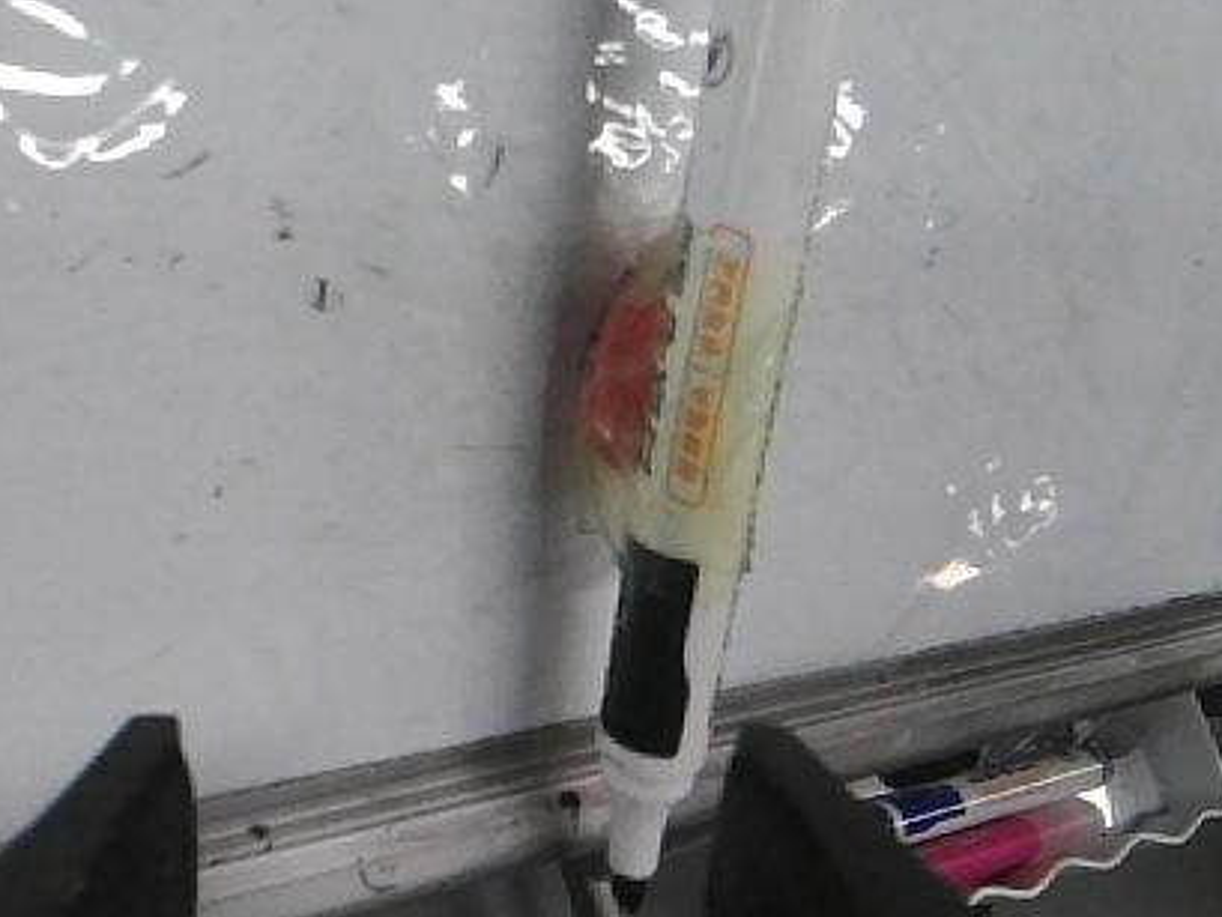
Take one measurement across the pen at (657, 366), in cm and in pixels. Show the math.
Physical size ~ 2.4 cm
Endpoints: (588, 353), (779, 391)
Size in the image = sqrt((779 - 588)**2 + (391 - 353)**2) = 195 px
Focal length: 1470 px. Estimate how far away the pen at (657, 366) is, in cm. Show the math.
Distance = focal length * physical size / size in the image = 1470 * 2.4 / 195 = 18.1 cm
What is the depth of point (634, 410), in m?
0.18
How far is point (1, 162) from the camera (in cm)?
14.2
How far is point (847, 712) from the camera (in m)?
0.24
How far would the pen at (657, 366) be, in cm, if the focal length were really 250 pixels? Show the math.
Distance = focal length * physical size / size in the image = 250 * 2.4 / 195 = 3.1 cm
